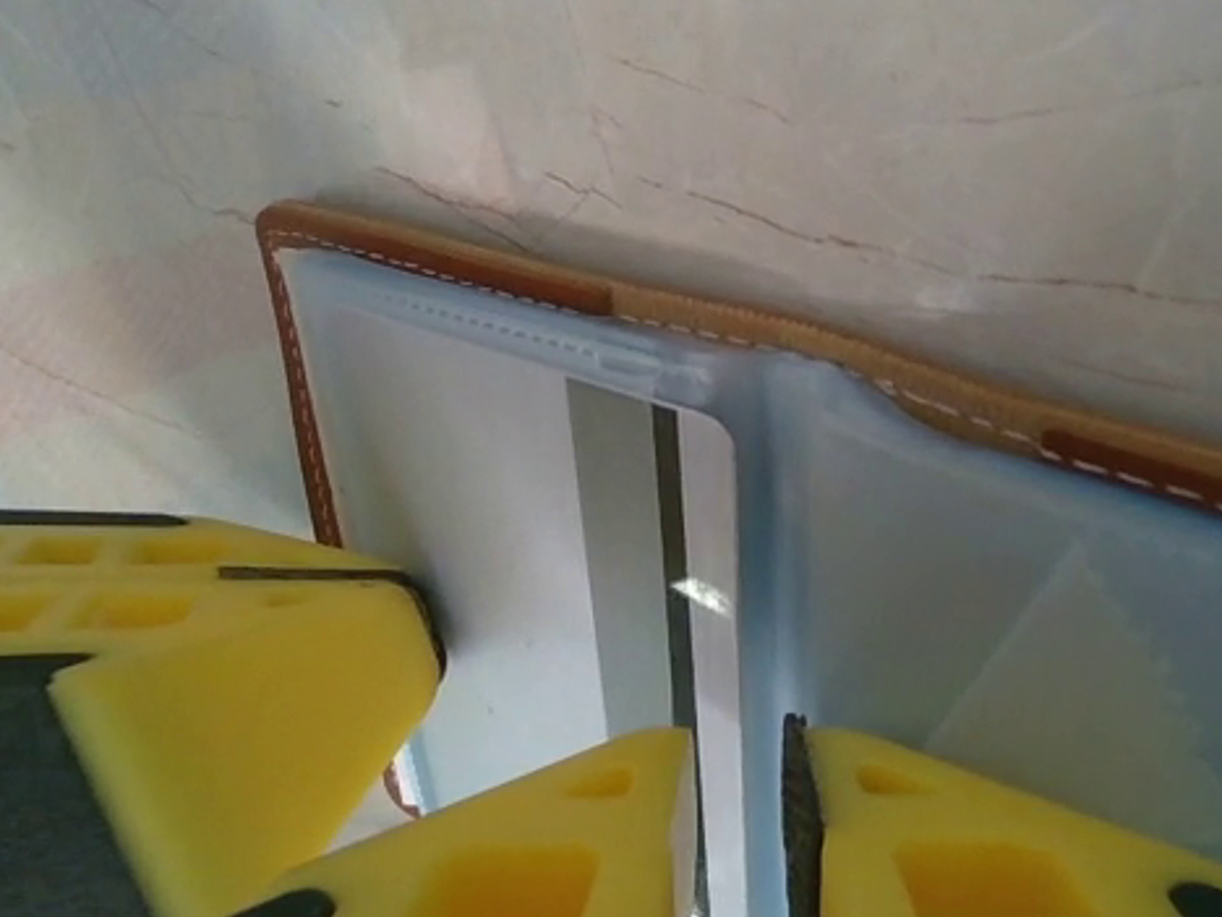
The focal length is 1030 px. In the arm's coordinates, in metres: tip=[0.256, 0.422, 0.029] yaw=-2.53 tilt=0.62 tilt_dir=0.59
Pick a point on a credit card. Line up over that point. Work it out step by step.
Credit card: at (586, 521)
Going straight down, the gripper lands at: (783, 735)
Offset right in the picture ≈ -0.025 m
Offset up in the picture ≈ 0.014 m
Picture right, in the arm's axes = (cos(yaw), sin(yaw)) = (cos(-2.53), sin(-2.53)) = (-0.819, -0.574)
Picture up, in the arm's axes = (-sin(yaw), cos(yaw)) = (0.574, -0.819)
Move = offset right * picture right + offset up * picture up = -0.025 * (-0.819, -0.574) + 0.014 * (0.574, -0.819) = (0.029, 0.003) m
Target = tip + move = (0.256, 0.422) + (0.029, 0.003) = (0.285, 0.425) m
Length of the move = sqrt(0.029^2 + 0.003^2) = 0.029 m
Lined up before the move (within 0.02 m)? 0.029 >= 0.02, so no
